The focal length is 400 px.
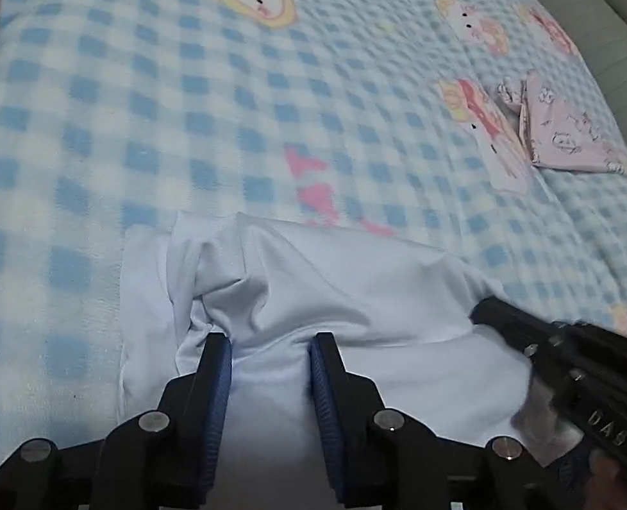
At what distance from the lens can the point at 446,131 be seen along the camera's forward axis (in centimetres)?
31.4

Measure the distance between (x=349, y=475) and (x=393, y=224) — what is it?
16.5 centimetres

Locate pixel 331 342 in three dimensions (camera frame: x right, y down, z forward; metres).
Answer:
(0.006, 0.026, 0.113)

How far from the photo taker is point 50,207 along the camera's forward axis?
114mm

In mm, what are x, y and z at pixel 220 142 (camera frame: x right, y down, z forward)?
(-43, -53, 176)

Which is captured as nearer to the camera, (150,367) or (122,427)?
(122,427)

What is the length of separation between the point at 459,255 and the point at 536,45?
2.174 feet

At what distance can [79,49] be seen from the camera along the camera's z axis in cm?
14.6

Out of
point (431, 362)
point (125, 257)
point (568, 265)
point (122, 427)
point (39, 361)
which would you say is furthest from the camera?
point (568, 265)

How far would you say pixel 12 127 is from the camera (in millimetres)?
113

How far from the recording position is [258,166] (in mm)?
183

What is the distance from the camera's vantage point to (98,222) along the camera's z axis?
0.12m

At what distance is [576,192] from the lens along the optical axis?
16.84 inches

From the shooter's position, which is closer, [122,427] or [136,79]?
[122,427]

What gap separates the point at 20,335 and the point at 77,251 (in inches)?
1.40

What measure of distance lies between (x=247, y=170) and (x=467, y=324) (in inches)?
5.14

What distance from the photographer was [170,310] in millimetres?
122

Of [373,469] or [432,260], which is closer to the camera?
[373,469]

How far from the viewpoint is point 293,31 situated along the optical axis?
26.2cm

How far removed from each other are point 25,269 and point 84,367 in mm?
37

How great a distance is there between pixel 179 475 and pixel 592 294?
41.8 cm

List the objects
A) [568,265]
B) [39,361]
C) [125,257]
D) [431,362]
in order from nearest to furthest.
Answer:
[39,361], [125,257], [431,362], [568,265]

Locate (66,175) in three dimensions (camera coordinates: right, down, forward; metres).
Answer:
(-0.090, -0.029, 0.123)
